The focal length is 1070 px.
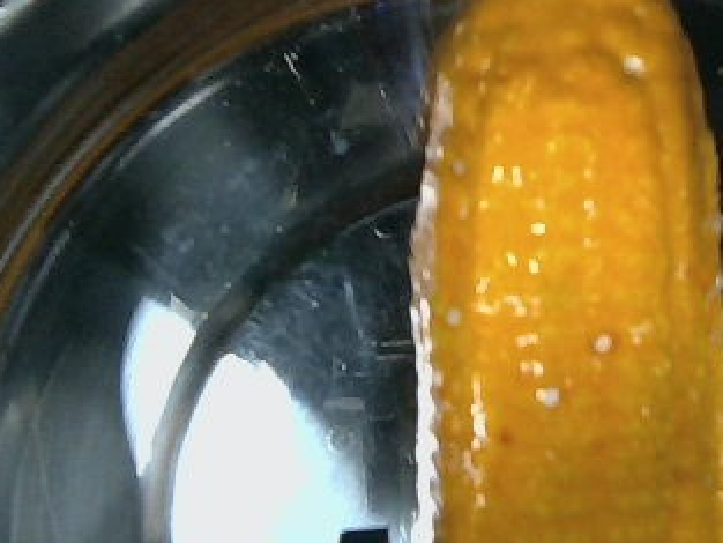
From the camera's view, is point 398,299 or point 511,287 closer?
point 511,287

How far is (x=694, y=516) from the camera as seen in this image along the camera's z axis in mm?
137

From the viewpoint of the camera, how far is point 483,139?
0.447 feet

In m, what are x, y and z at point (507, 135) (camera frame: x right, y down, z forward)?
(0.019, -0.017, 0.135)

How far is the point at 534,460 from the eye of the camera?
13.6cm

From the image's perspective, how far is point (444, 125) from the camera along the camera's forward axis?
0.14 metres

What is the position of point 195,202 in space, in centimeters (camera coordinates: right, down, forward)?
(-2.7, -1.1, 17.8)

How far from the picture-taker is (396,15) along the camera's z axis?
0.17m

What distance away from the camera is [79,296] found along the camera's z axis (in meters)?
0.18

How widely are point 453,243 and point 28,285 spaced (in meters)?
0.07

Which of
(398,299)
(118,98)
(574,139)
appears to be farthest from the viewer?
(398,299)

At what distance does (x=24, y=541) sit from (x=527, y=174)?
0.354ft

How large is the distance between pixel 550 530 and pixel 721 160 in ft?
0.24

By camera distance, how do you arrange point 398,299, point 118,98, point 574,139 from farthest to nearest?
point 398,299, point 118,98, point 574,139

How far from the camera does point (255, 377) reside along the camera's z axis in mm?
188

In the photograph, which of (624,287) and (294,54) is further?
(294,54)

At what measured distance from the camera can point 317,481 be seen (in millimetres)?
190

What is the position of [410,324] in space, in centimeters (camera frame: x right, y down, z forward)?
(0.8, 0.9, 18.5)

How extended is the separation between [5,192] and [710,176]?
100 mm

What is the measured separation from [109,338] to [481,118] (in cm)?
7.9

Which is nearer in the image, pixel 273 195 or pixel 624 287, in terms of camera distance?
pixel 624 287

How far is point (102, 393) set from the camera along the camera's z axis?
186mm
